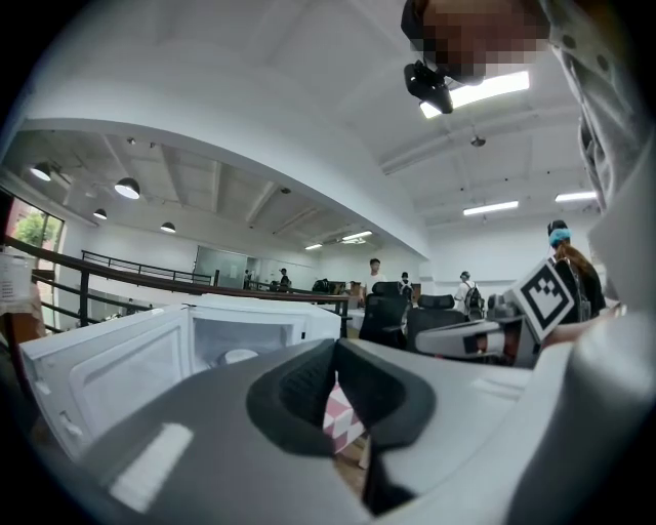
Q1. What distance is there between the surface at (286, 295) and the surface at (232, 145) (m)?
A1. Roughly 1.489 m.

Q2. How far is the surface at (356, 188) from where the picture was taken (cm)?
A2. The surface at (356, 188) sits about 215.3 cm away.

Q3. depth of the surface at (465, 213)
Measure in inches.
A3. The surface at (465, 213) sits about 105.7 in away.

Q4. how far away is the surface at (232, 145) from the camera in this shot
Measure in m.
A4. 1.060 m or so.

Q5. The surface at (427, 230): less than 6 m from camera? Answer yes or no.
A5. yes

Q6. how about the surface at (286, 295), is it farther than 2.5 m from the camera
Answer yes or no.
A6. no

